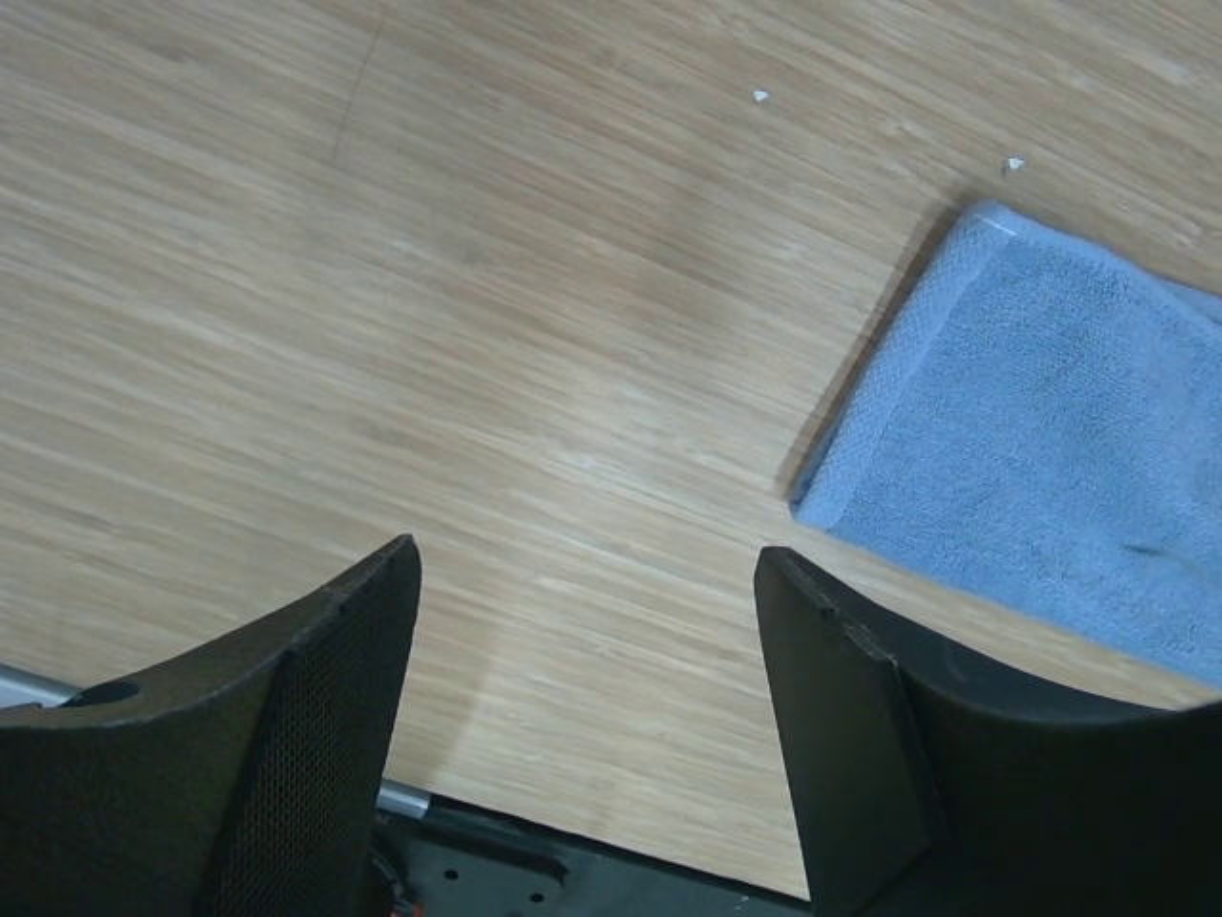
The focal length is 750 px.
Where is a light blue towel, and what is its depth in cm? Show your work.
Location: (1024, 444)
Endpoints: (1003, 602), (1141, 270)
Span in pixels = √((1141 - 1003)² + (602 - 270)²) = 360 px
True span ≈ 12.6 cm
Distance = focal length × true span / span in pixels = 750 × 12.6 / 360 = 26.2 cm
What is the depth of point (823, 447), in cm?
26.2
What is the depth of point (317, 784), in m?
0.092
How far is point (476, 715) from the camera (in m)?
0.307
